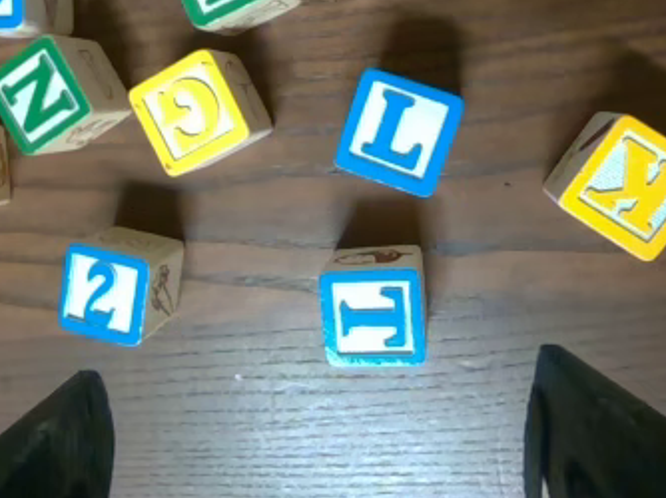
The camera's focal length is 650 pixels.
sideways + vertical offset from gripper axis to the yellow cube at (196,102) Left by 1.3 inches; up by 0.4 inches
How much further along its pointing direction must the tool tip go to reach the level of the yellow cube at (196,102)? 4.5 inches
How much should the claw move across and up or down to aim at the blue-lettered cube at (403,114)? Right by 1.1 inches; up by 0.5 inches
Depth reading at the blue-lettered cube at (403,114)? 7.2 inches
